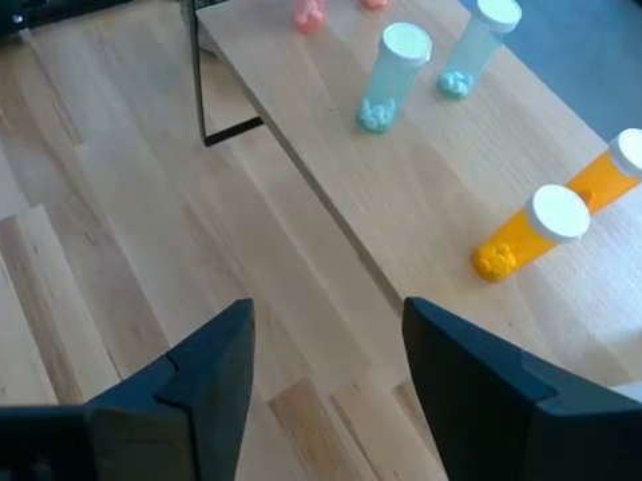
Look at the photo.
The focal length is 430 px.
Which edge of the small orange bottle located at (551, 221), left or right as the camera sees it, should a person grab to hold it at the end nearest the gripper?
Left
Which half of the photo, left or right, would you crop off to get rid of the small orange bottle located at (551, 221)?
Right
If I push the white cap located at (641, 155) from its right side, will it move away from the centre or toward the centre of the photo?
Toward the centre
